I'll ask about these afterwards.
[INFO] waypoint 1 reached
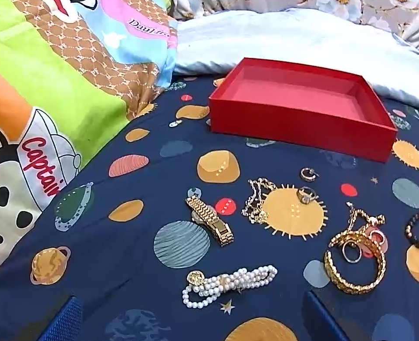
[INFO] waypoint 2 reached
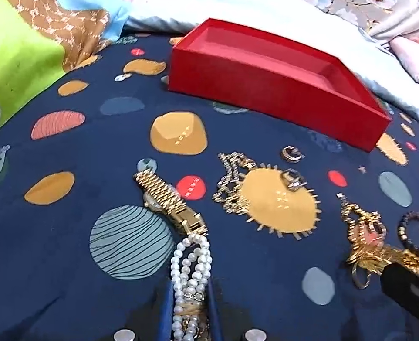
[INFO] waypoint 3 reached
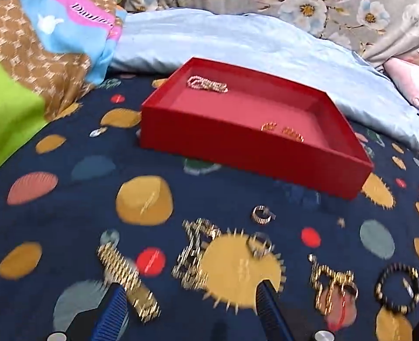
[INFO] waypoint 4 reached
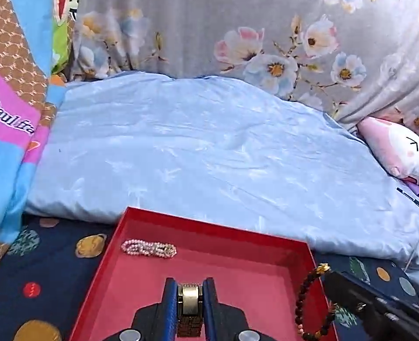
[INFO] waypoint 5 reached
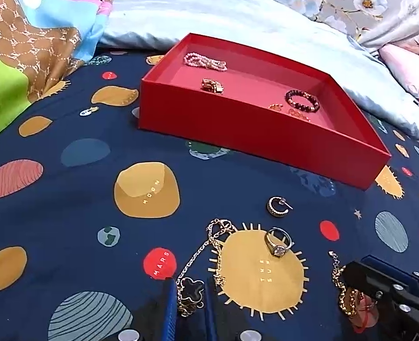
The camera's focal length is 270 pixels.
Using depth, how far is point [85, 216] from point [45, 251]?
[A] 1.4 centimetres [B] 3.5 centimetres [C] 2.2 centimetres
B
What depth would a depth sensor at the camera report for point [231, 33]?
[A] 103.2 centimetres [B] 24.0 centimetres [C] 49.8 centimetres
C
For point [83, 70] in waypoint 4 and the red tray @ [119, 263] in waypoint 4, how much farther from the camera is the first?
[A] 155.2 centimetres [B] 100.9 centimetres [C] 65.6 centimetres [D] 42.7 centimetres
C
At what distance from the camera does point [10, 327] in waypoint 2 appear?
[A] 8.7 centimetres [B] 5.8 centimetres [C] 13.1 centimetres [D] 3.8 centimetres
A
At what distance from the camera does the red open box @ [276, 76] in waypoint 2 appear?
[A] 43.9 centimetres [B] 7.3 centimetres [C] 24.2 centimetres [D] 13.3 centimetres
C
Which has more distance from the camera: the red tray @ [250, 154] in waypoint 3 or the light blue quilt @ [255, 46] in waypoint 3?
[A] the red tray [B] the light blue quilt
B
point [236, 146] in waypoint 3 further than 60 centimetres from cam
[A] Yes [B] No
B
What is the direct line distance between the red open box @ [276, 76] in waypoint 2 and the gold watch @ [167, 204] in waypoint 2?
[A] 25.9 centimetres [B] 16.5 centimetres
B
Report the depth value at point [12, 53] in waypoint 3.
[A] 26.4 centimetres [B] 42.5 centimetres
A
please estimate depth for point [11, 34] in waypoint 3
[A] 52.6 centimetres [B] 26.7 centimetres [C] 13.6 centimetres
B
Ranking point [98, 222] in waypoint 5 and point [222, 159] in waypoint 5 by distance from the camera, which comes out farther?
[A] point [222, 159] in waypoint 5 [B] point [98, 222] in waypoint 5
A
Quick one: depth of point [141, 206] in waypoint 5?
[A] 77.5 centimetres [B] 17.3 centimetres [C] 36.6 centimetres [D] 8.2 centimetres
B
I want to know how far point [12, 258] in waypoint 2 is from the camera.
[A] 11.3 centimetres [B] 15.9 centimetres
A
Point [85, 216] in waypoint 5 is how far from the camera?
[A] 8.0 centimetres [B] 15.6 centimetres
B
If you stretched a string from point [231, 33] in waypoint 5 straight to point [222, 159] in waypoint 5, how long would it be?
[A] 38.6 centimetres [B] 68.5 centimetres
A
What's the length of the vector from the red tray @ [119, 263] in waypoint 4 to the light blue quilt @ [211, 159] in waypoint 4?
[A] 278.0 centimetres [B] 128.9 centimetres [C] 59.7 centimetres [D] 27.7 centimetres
D
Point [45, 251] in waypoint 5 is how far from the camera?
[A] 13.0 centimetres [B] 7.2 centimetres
A
